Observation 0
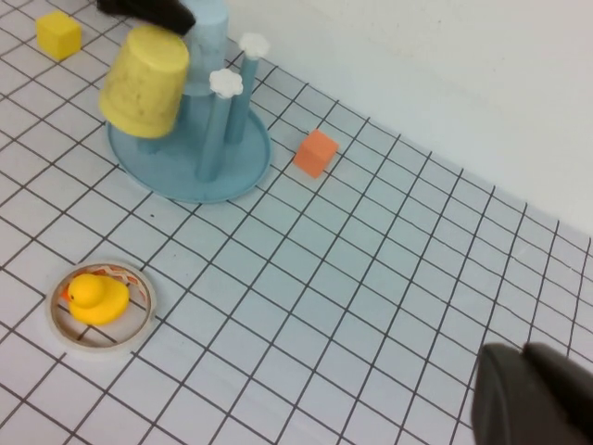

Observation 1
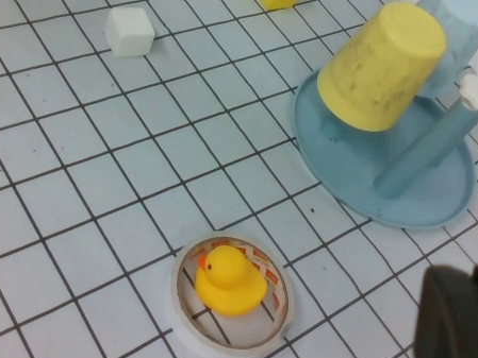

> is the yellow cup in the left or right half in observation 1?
right
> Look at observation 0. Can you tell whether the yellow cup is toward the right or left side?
left
